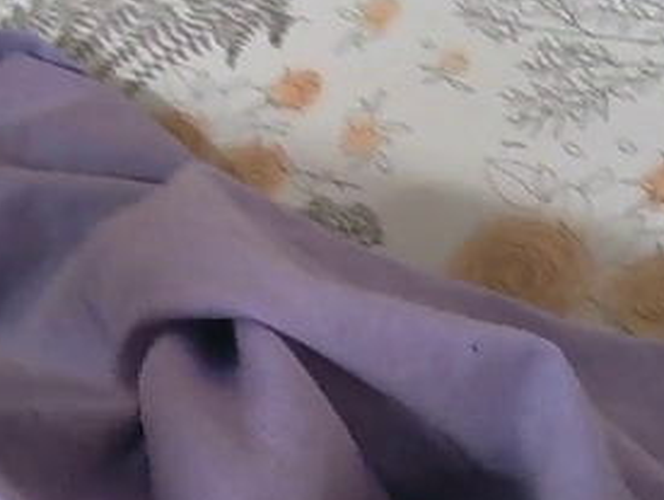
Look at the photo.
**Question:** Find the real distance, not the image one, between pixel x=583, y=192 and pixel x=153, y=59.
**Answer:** Approximately 18.5 centimetres.

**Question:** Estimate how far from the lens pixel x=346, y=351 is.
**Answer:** Approximately 12.9 centimetres.

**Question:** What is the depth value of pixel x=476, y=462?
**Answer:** Approximately 13.6 centimetres.

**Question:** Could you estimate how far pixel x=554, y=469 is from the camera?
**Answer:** Approximately 13.3 centimetres.

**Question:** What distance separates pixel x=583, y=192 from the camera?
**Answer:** Approximately 29.9 centimetres.

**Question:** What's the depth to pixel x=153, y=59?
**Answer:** Approximately 39.0 centimetres.

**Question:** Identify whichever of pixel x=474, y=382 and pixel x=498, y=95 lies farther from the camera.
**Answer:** Pixel x=498, y=95.

